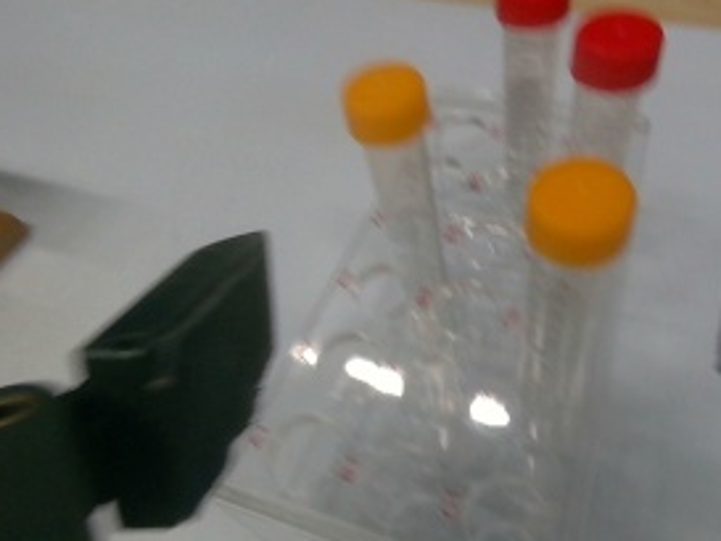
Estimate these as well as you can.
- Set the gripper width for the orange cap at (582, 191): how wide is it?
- 1.9 cm.
